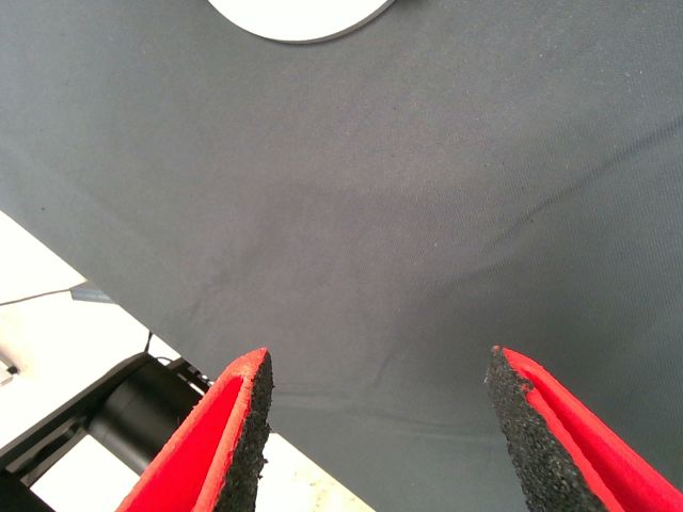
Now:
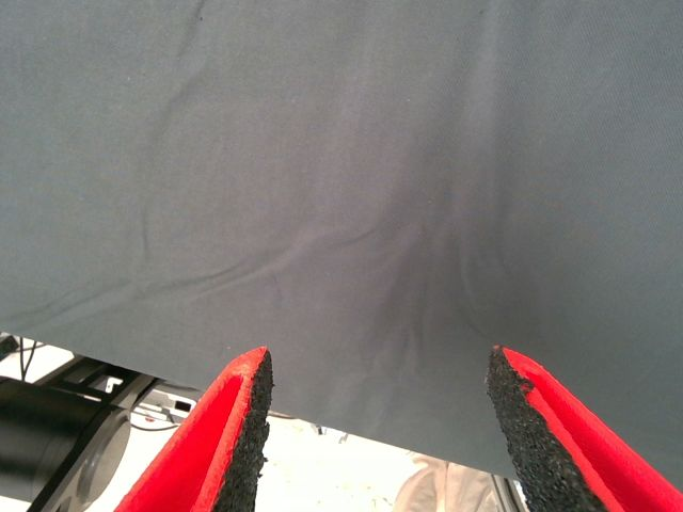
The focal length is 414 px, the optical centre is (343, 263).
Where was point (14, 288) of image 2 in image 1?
hidden
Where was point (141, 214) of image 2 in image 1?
[389, 351]
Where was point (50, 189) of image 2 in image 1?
[318, 302]
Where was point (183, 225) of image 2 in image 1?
[423, 374]
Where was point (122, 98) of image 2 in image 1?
[422, 257]
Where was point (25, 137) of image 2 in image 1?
[318, 256]
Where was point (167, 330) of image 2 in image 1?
[361, 446]
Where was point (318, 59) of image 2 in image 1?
[636, 291]
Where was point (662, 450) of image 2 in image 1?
out of view
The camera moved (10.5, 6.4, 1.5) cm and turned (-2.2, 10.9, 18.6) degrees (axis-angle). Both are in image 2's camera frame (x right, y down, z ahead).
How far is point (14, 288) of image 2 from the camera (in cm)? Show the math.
Match in image 1: hidden, so can't triangulate
Estimated depth ≈ 24.0 cm
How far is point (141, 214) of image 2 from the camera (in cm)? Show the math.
Match in image 1: (389, 351)
Lens distortion: small
Without the rotation = (389, 351) rotated by (2.2, -10.9, -18.6) degrees = (334, 328)
Parallax in x = 334 - 141 = 193 px
Pixels from centre = 334 - 343 = -9 px
Depth = (focal length · move right - pixels from centre · move ahead) / parallax = (414 · 10.5 - (-9) · 1.5) / 193 = (4347 - (-13.5)) / 193 = 4360.5 / 193 = 22.6 cm
